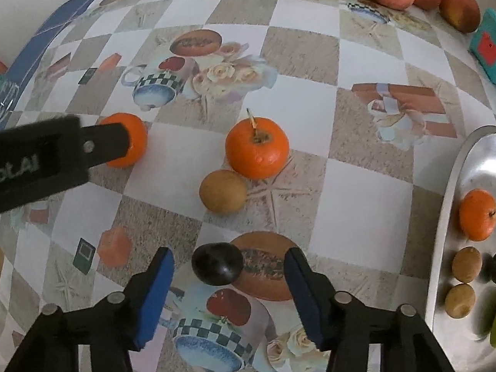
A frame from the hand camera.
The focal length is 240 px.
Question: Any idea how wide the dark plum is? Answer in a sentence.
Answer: Edge to edge, the dark plum spans 2.7 cm.

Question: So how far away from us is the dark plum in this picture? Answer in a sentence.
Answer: The distance from the camera to the dark plum comes out to 11.5 cm.

